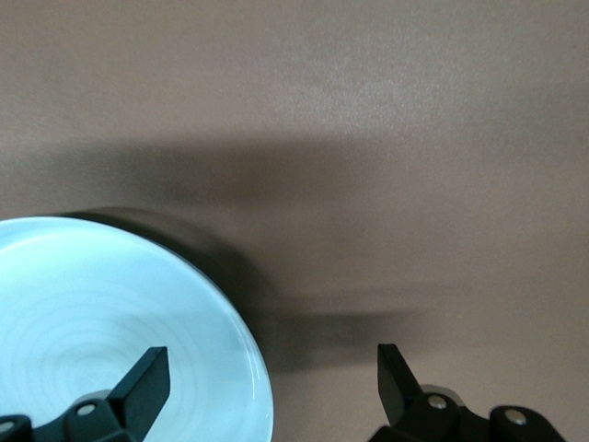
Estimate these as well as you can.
the plate at (93, 294) L/R of the jaws = left
the plate at (93, 294) forward separation from the jaw tips along the gripper's axis = 0.013 m
